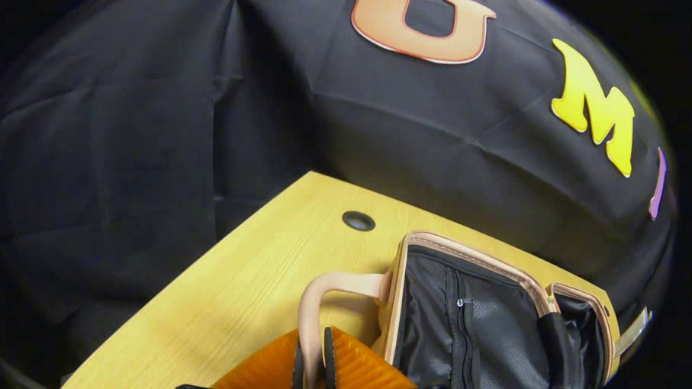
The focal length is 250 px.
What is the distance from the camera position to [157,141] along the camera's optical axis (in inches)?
13.35

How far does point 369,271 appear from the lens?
24.1cm

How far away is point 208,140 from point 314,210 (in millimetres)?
281

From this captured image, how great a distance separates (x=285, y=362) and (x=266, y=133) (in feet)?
1.511

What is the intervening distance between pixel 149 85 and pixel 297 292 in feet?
1.525

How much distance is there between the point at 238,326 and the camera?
13.6 cm

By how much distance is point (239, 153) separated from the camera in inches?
18.38

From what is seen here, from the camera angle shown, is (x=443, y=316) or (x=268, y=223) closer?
(x=443, y=316)

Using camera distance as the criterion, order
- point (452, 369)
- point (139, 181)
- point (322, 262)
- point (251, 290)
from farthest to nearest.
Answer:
point (139, 181) → point (322, 262) → point (251, 290) → point (452, 369)

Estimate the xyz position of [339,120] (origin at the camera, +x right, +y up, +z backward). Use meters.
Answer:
(-0.010, 0.158, -0.431)

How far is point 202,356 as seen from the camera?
10.2cm

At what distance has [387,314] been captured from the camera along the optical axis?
0.466 ft

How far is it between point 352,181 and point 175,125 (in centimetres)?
37.0

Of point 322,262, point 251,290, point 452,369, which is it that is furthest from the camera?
point 322,262

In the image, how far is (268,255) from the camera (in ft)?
0.714

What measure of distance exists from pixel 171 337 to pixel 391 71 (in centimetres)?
49.5

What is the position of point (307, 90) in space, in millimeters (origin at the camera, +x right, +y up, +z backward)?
(-67, 226, -416)

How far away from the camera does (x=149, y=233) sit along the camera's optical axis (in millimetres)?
376

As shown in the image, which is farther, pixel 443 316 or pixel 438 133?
pixel 438 133

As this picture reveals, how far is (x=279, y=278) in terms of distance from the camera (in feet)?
0.638

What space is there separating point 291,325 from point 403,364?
0.091m

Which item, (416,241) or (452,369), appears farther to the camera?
(416,241)

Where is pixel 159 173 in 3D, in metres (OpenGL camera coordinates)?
(-0.352, 0.061, -0.361)
